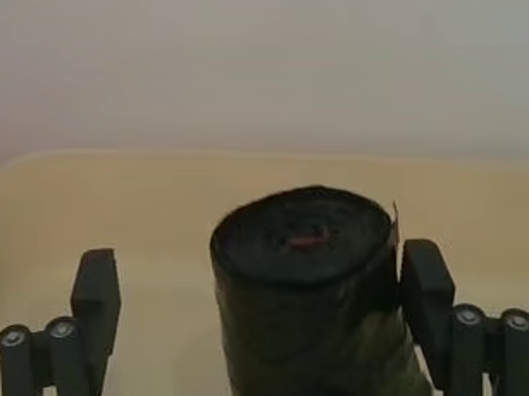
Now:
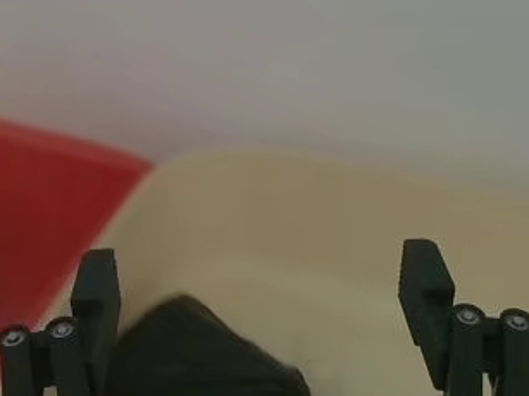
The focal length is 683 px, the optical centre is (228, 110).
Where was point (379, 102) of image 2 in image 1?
[188, 96]
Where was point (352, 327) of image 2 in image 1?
[187, 307]
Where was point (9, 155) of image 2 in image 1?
out of view
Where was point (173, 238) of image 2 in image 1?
[4, 250]
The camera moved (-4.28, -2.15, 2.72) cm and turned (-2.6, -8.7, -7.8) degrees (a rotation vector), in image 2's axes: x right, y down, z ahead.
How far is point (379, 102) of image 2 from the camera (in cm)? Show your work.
Same point in image 1: (188, 96)
Lens distortion: small
With the camera's turn undone = (188, 96) rotated by (2.6, 8.7, 7.8) degrees = (296, 67)
Shift in x = 296 − 379 = -83 px
Pixels from centre = 296 − 228 = 68 px
Depth = (focal length × move right − pixels from centre × move ahead) / shift = (683 × (-4.28) − 68 × 2.72) / (-83) = (-2923.24 − 184.96) / (-83) = -3108.2 / (-83) = 37.4 cm
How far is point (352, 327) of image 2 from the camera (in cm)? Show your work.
Same point in image 1: (187, 307)
Lens distortion: small
With the camera's turn undone = (187, 307) rotated by (2.6, 8.7, 7.8) degrees = (266, 274)
Shift in x = 266 − 352 = -86 px
Pixels from centre = 266 − 228 = 38 px
Depth = (focal length × move right − pixels from centre × move ahead) / shift = (683 × (-4.28) − 38 × 2.72) / (-86) = (-2923.24 − 103.36) / (-86) = -3026.6 / (-86) = 35.2 cm
